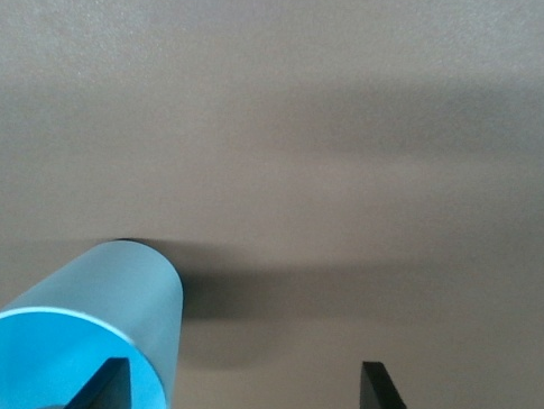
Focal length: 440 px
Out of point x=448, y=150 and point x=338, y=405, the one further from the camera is point x=338, y=405.
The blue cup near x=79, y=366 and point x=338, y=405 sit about 14.7 cm from each other.
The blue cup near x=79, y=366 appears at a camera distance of 20.4 cm.
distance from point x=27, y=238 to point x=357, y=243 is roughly 16.9 cm
